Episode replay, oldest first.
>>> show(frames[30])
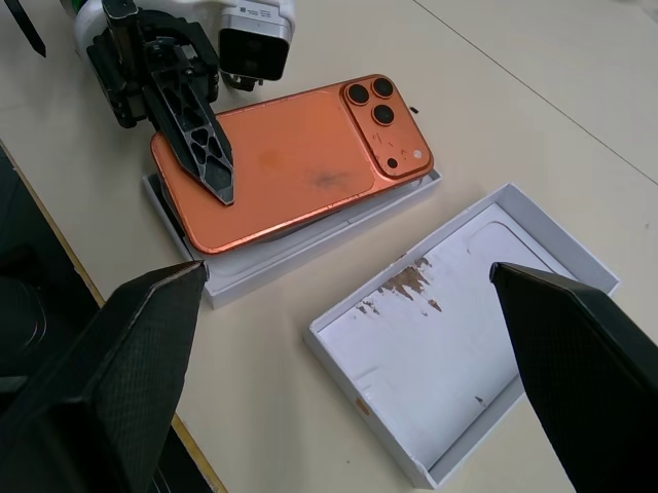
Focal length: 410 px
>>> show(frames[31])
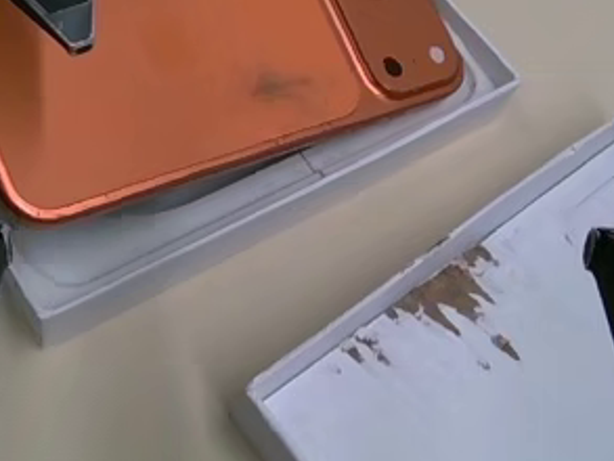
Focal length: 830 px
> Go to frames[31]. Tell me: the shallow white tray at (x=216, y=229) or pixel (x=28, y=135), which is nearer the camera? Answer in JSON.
{"result": "pixel (x=28, y=135)"}
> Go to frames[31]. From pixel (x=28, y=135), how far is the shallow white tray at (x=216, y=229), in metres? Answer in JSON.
{"result_m": 0.069}
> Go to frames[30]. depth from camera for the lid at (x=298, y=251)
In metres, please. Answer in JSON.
{"result_m": 0.264}
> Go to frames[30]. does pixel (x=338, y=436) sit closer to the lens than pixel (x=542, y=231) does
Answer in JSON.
{"result": true}
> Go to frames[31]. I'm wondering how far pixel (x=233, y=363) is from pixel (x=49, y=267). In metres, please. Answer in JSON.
{"result_m": 0.063}
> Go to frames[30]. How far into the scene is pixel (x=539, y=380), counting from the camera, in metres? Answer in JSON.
{"result_m": 0.080}
